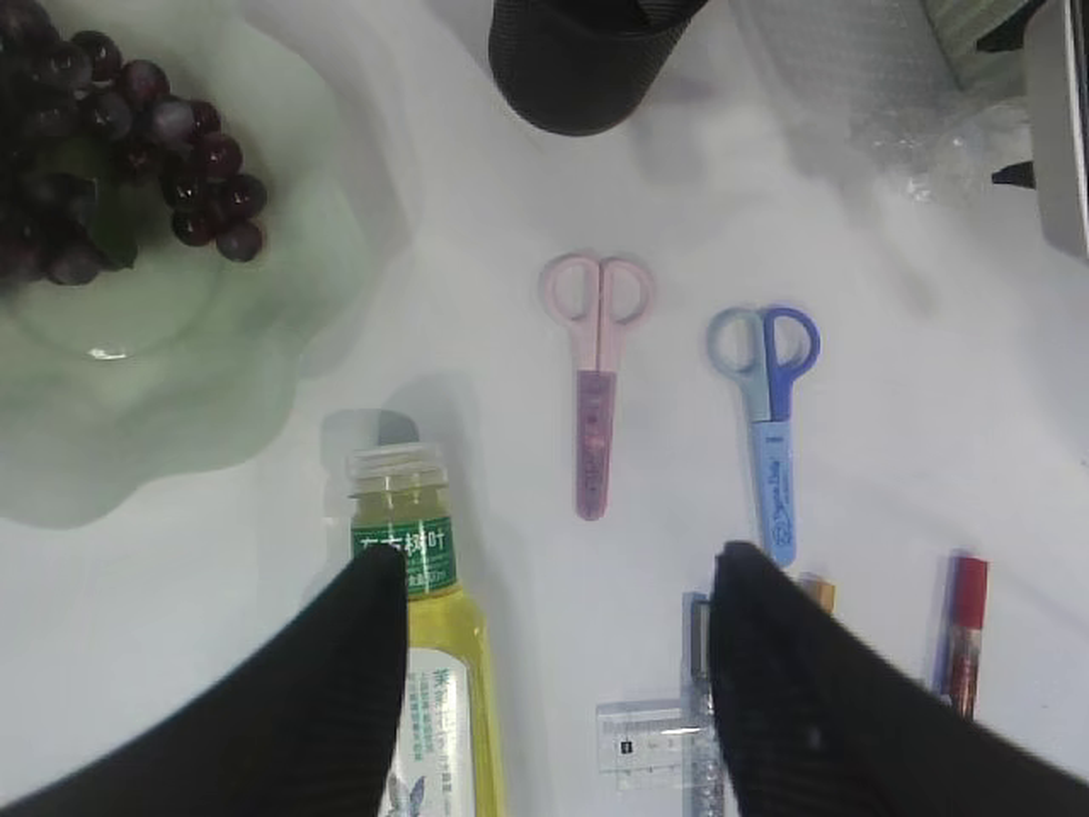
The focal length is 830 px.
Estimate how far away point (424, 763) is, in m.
0.309
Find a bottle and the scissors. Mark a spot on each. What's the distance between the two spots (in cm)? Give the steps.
Bottle: pixel (448, 770), depth ≈ 31.0 cm
Scissors: pixel (766, 378), depth ≈ 40.0 cm
Gap in the image plane ≈ 20.2 cm
Depth gap = 40.0 - 31.0 = 9.0 cm
Total distance = sqrt(gap in the image plane^2 + depth gap^2) = sqrt(20.2^2 + 9.0^2) = 22.1 cm
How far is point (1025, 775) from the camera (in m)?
0.067
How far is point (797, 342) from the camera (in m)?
0.406
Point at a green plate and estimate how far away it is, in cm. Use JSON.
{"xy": [157, 370], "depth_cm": 36.1}
